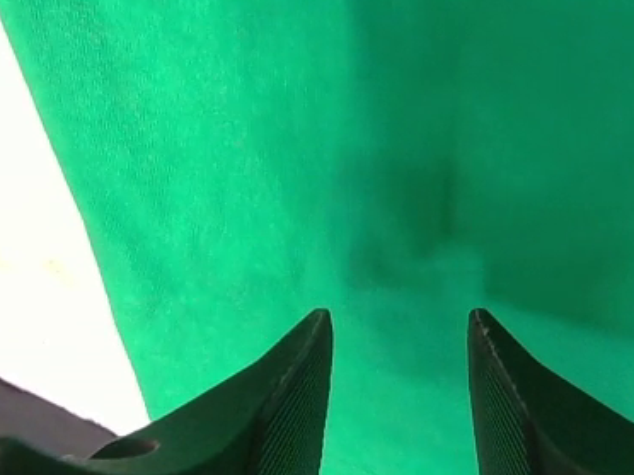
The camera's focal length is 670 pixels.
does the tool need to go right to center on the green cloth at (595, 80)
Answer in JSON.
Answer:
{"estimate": true}
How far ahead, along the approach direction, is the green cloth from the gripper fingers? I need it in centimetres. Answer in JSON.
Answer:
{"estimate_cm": 1.1}
